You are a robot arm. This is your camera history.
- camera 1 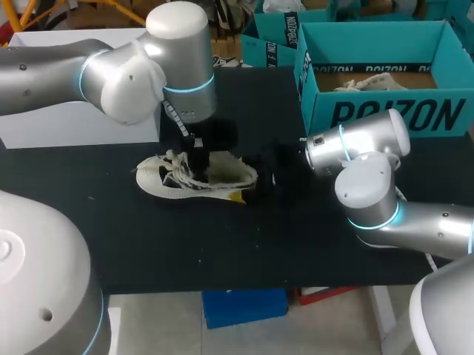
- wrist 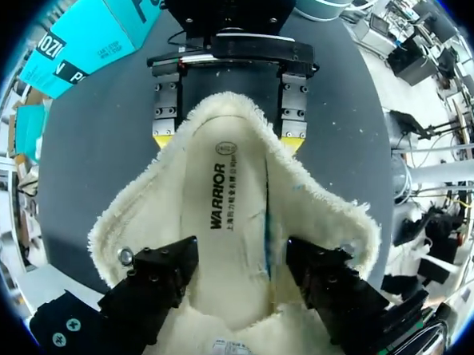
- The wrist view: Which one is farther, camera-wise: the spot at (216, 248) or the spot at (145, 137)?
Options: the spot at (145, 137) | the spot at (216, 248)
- the spot at (145, 137)
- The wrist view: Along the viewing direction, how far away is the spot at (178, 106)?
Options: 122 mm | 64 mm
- 122 mm
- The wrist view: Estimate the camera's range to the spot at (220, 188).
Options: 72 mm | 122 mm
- 122 mm
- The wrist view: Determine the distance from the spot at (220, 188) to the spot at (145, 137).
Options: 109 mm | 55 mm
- 109 mm
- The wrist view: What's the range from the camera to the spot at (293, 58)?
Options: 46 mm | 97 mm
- 97 mm
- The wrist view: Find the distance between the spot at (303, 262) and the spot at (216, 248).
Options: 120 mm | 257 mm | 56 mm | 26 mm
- 56 mm
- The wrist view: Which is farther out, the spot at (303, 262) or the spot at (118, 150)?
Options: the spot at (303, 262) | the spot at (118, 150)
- the spot at (118, 150)
